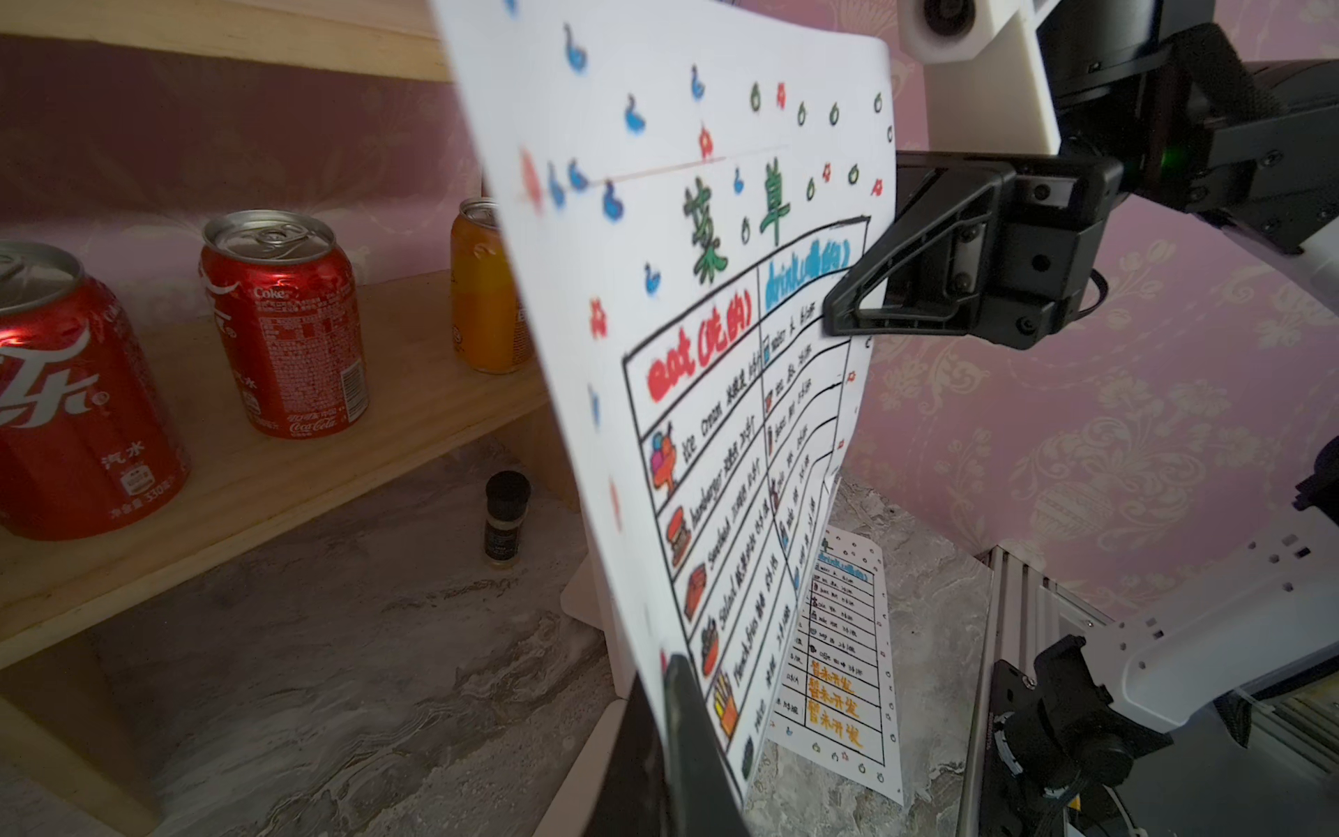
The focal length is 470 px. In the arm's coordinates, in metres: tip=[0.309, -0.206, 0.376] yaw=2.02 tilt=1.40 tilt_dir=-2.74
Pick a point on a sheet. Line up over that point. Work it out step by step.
Sheet: pixel (685, 132)
Where the gripper would land: (665, 676)
Offset right in the image ≈ -0.017 m (measured parallel to the ground, though from here the point appears right of the landing spot)
Offset up in the image ≈ 0.056 m
Image right, in the arm's axes = (cos(yaw), sin(yaw)) = (cos(2.02), sin(2.02)) = (-0.434, 0.901)
Image up, in the arm's axes = (-sin(yaw), cos(yaw)) = (-0.901, -0.434)
Move = offset right · image right + offset up · image up = -0.017 · (-0.434, 0.901) + 0.056 · (-0.901, -0.434) = (-0.043, -0.040) m
New position = tip + move = (0.309, -0.206) + (-0.043, -0.040) = (0.266, -0.246) m
Length of the move = √((-0.043)² + (-0.040)²) = 0.059 m
Lined up before moving (within 0.02 m)? 0.059 ≥ 0.02, so no
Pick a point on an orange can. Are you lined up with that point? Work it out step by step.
Orange can: pixel (490, 333)
Where the gripper would land: (665, 676)
Offset right in the image ≈ -0.108 m
Offset up in the image ≈ 0.273 m
Image right, in the arm's axes = (cos(yaw), sin(yaw)) = (cos(2.02), sin(2.02)) = (-0.434, 0.901)
Image up, in the arm's axes = (-sin(yaw), cos(yaw)) = (-0.901, -0.434)
Move = offset right · image right + offset up · image up = -0.108 · (-0.434, 0.901) + 0.273 · (-0.901, -0.434) = (-0.199, -0.216) m
New position = tip + move = (0.309, -0.206) + (-0.199, -0.216) = (0.110, -0.422) m
Length of the move = √((-0.199)² + (-0.216)²) = 0.294 m
Lined up (within 0.02 m)? 0.294 ≥ 0.02, so no
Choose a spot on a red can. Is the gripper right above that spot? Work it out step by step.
Red can: pixel (276, 271)
Where the gripper would land: (665, 676)
Offset right in the image ≈ -0.186 m
Offset up in the image ≈ 0.176 m
Image right, in the arm's axes = (cos(yaw), sin(yaw)) = (cos(2.02), sin(2.02)) = (-0.434, 0.901)
Image up, in the arm's axes = (-sin(yaw), cos(yaw)) = (-0.901, -0.434)
Move = offset right · image right + offset up · image up = -0.186 · (-0.434, 0.901) + 0.176 · (-0.901, -0.434) = (-0.078, -0.244) m
New position = tip + move = (0.309, -0.206) + (-0.078, -0.244) = (0.231, -0.450) m
Length of the move = √((-0.078)² + (-0.244)²) = 0.256 m
Lined up (within 0.02 m)? 0.256 ≥ 0.02, so no
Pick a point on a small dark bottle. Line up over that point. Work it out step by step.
Small dark bottle: pixel (509, 486)
Where the gripper would land: (665, 676)
Offset right in the image ≈ -0.084 m
Offset up in the image ≈ 0.272 m
Image right, in the arm's axes = (cos(yaw), sin(yaw)) = (cos(2.02), sin(2.02)) = (-0.434, 0.901)
Image up, in the arm's axes = (-sin(yaw), cos(yaw)) = (-0.901, -0.434)
Move = offset right · image right + offset up · image up = -0.084 · (-0.434, 0.901) + 0.272 · (-0.901, -0.434) = (-0.209, -0.194) m
New position = tip + move = (0.309, -0.206) + (-0.209, -0.194) = (0.100, -0.400) m
Length of the move = √((-0.209)² + (-0.194)²) = 0.285 m
Lined up before moving (within 0.02 m)? 0.285 ≥ 0.02, so no
